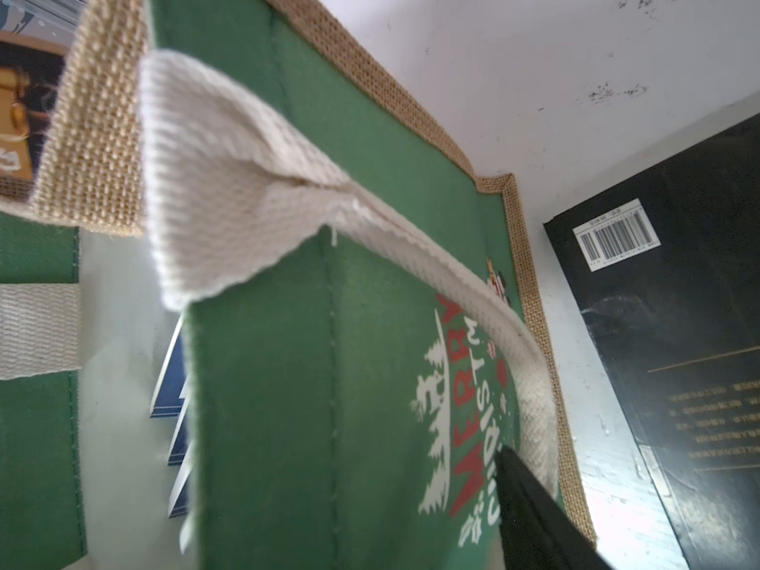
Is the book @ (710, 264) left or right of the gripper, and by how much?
Right: 17 centimetres.
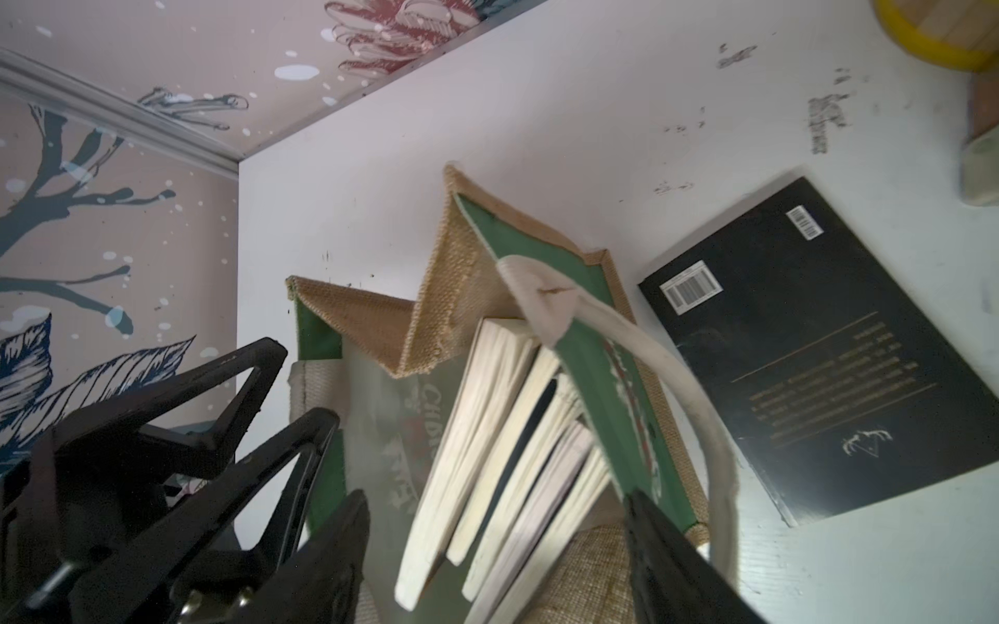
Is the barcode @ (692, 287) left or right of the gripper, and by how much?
Right: 17 centimetres.
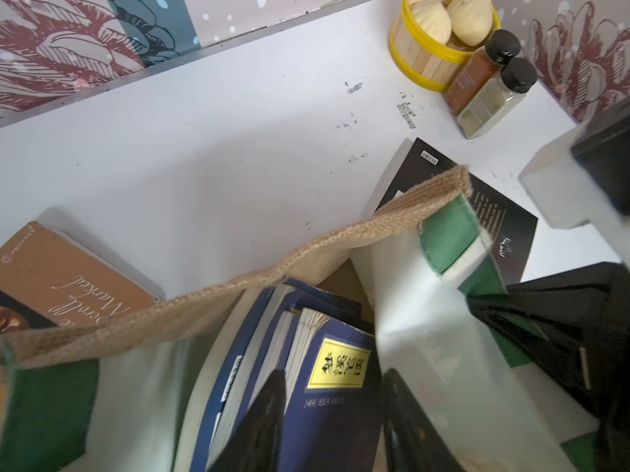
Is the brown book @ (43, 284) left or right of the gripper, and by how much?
Left: 28 centimetres.
